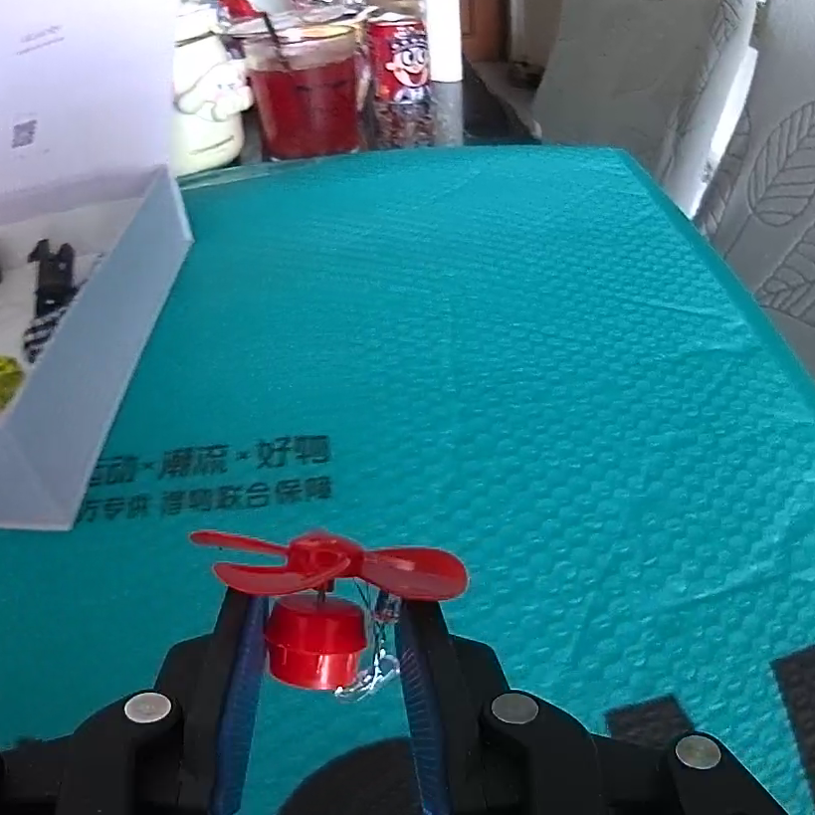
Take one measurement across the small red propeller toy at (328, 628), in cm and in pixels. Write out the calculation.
True size ≈ 3.0 cm
Edges: (328, 533), (328, 691)
Size in pixels = 691 - 533 = 158 px
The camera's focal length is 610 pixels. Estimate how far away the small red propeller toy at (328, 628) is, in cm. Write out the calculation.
Depth = focal length * true size / size in pixels = 610 * 3.0 / 158 = 11.6 cm
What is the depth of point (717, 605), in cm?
16.8
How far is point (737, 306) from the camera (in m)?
0.256
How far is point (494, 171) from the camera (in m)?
0.370
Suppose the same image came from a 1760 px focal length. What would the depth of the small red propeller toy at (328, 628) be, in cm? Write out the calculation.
Depth = focal length * true size / size in pixels = 1760 * 3.0 / 158 = 33.4 cm
